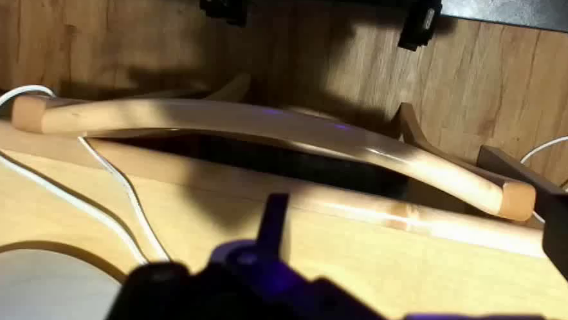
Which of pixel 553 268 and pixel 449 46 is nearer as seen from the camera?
pixel 553 268

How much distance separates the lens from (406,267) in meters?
0.523

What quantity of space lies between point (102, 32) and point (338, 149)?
107.6 cm

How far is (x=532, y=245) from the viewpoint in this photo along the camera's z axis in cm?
49.9

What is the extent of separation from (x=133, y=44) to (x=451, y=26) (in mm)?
824

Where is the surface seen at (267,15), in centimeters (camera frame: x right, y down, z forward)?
(-4.1, -37.0, 121.5)

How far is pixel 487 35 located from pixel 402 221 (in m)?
0.847

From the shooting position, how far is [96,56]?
129.0 cm

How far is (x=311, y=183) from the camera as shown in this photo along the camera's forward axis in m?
0.522

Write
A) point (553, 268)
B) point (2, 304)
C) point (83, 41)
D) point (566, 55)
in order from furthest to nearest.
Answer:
point (83, 41)
point (566, 55)
point (553, 268)
point (2, 304)

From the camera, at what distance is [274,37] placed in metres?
1.225

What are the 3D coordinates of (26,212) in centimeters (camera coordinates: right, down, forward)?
(-27.9, 5.7, 54.5)

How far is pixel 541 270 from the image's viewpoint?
1.652 feet

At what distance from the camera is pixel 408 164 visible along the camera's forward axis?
1.275 feet

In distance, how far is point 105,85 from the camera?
130.6 cm

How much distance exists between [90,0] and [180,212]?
0.943 m

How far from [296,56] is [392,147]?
2.886ft

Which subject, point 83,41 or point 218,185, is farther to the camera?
point 83,41

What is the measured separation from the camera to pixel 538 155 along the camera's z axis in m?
1.208

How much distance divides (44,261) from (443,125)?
99.5cm

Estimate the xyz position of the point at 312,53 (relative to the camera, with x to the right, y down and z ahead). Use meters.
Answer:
(0.076, -0.277, 1.221)

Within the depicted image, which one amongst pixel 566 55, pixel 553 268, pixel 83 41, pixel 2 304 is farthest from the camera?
pixel 83 41

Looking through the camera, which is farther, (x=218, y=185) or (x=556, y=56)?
(x=556, y=56)
